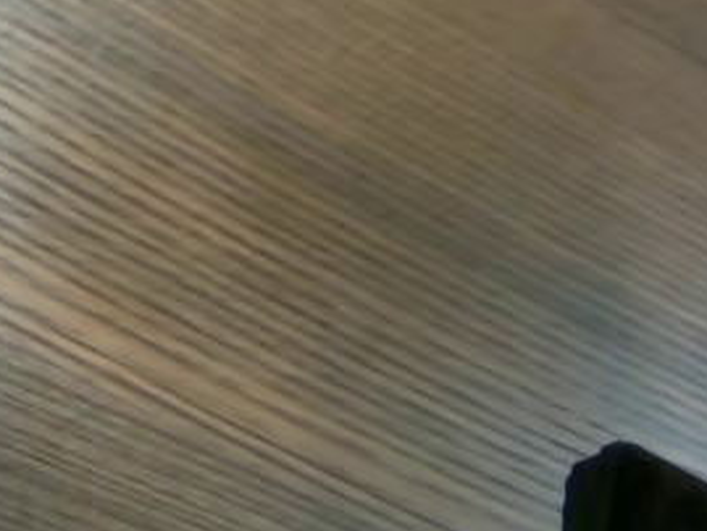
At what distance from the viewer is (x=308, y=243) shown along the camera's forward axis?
0.505 feet

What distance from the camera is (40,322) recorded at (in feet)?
0.473

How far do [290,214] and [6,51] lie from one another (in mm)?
57

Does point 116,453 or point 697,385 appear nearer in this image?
point 116,453

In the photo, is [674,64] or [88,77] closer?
[88,77]

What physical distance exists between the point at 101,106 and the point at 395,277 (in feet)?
0.199

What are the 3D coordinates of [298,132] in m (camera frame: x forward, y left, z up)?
(0.150, 0.010, 0.023)

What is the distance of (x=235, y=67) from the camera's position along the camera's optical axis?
14.5 cm

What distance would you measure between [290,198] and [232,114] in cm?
1.8

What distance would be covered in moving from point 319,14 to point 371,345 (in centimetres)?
6.0

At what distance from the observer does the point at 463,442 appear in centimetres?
16.8

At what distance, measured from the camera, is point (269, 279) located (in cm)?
15.3

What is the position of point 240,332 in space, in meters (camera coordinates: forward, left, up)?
(0.154, 0.021, -0.012)

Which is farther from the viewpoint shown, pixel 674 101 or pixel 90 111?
pixel 674 101

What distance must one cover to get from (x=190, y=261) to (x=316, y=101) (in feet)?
0.118

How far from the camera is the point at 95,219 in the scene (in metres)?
0.143

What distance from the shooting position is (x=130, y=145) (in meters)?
0.143

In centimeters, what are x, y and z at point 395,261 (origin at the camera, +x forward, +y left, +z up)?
(15.9, -0.7, 0.1)

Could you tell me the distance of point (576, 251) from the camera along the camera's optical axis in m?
0.167

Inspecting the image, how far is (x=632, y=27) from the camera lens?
162mm
